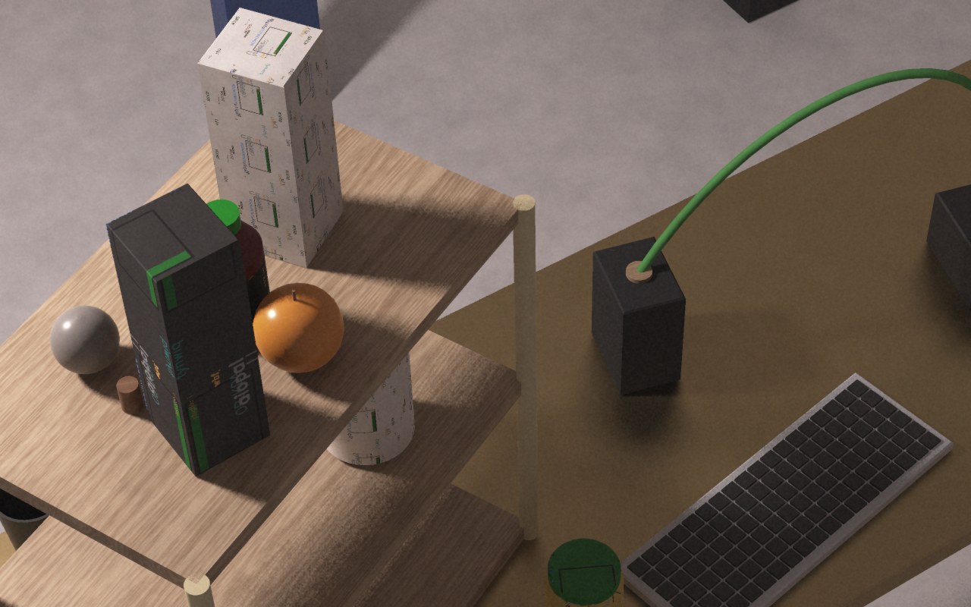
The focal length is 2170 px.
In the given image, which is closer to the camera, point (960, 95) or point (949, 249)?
point (949, 249)

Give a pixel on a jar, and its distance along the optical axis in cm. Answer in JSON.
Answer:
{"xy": [583, 576], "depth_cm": 199.6}

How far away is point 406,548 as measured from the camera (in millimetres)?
2123

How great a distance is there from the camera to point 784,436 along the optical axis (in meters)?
2.208

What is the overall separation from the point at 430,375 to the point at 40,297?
62.10 inches

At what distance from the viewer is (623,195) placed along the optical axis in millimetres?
3529

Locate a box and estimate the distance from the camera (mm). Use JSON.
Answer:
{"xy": [274, 131], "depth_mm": 1653}

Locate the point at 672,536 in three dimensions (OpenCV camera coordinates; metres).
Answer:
(0.183, 0.229, 2.126)

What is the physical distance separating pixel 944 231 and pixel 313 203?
881 millimetres

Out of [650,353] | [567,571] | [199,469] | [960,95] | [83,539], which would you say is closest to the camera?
[199,469]

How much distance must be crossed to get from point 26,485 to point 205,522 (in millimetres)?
141

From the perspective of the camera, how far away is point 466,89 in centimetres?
370.7

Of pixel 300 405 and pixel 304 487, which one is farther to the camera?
pixel 304 487

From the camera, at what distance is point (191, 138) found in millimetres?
3642

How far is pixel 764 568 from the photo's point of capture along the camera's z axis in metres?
2.101

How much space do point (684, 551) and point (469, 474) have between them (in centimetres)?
23.8

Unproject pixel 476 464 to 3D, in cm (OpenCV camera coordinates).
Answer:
(-1.0, 16.4, 221.1)

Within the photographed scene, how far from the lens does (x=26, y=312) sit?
339.0 cm

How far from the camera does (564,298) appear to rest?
7.741 feet
